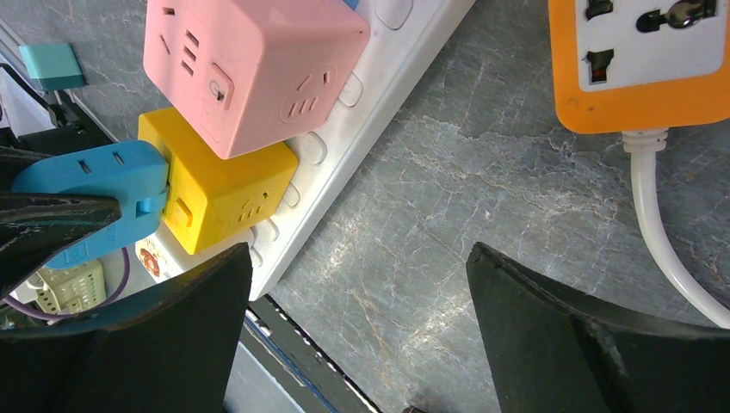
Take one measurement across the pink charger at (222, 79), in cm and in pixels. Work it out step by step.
Physical size ≈ 8.2 cm
Edges: (151, 79), (346, 79)
Apparent size = 346 − 151 = 195 px
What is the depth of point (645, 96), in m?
0.111
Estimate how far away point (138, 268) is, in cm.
56.8
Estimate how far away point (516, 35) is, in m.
0.152
